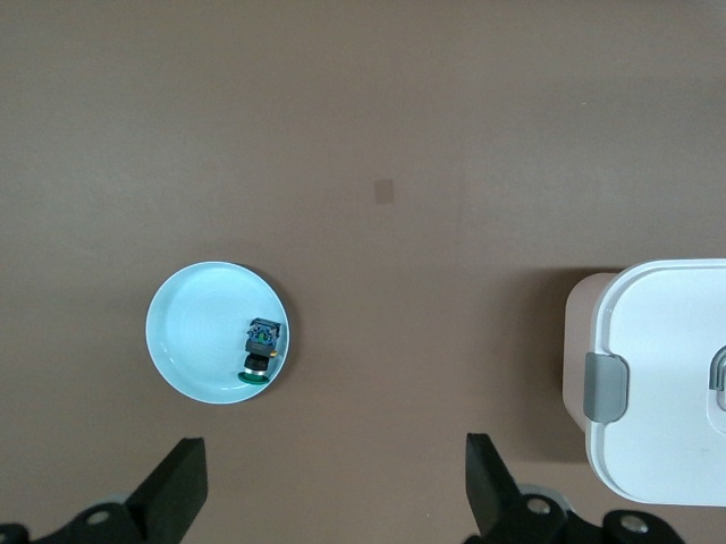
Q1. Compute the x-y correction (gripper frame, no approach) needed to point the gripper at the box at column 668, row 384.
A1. Right: 290 millimetres and down: 59 millimetres.

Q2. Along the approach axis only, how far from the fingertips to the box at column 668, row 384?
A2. Approx. 236 millimetres.

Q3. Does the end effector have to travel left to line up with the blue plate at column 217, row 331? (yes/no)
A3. Yes.

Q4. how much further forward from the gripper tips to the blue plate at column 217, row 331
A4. Approx. 404 millimetres.

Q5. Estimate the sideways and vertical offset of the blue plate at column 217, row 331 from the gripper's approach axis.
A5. Left: 185 millimetres and down: 44 millimetres.

